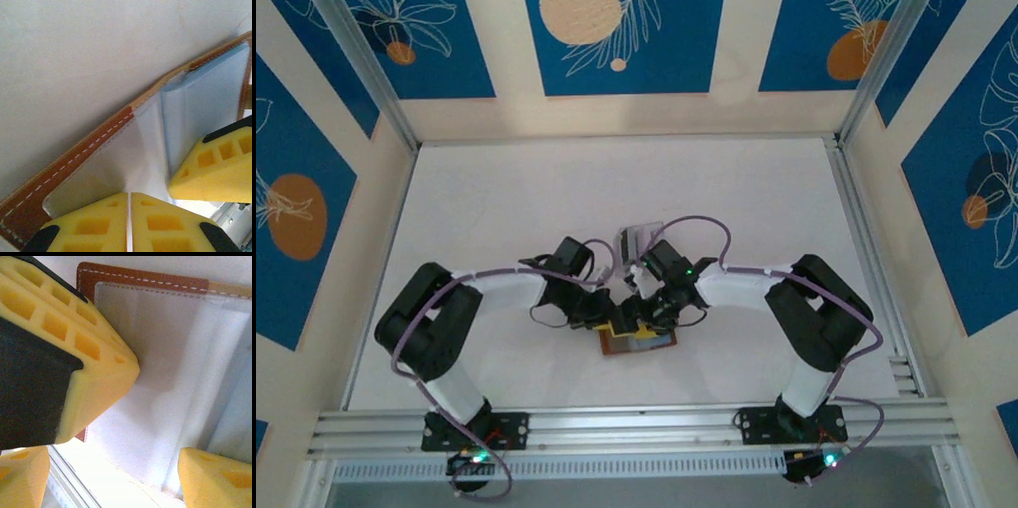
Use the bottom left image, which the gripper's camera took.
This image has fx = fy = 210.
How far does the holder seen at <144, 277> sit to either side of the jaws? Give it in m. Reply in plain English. The lateral move that lines the hand up with the holder seen at <144, 277> is 0.011 metres to the right.
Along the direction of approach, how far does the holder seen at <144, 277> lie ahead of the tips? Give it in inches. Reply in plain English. The approach depth from the fingertips to the holder seen at <144, 277> is about 0.9 inches.
